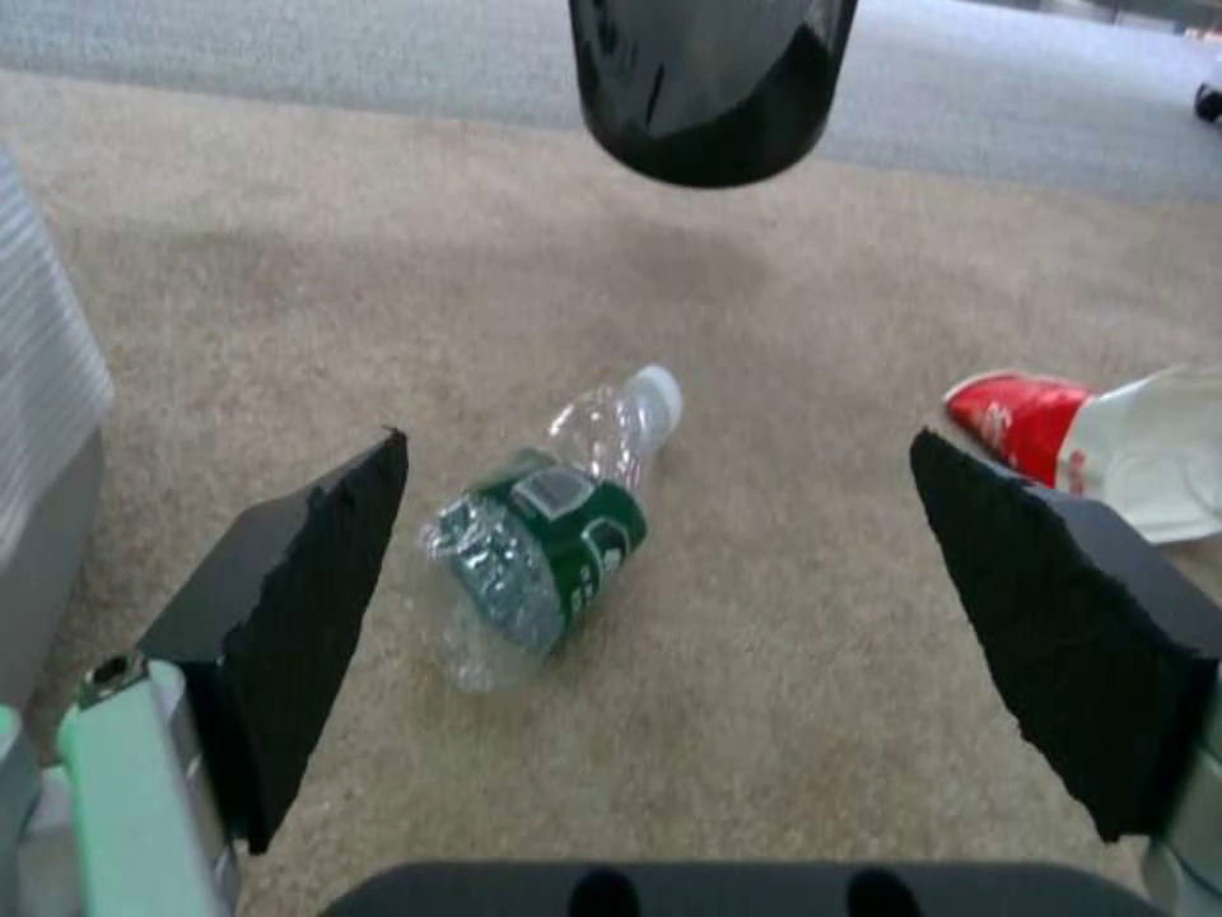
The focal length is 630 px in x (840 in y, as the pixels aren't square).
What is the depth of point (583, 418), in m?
0.32
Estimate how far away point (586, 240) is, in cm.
56.4
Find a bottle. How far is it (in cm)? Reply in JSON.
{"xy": [519, 555], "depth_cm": 23.7}
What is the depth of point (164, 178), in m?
0.54
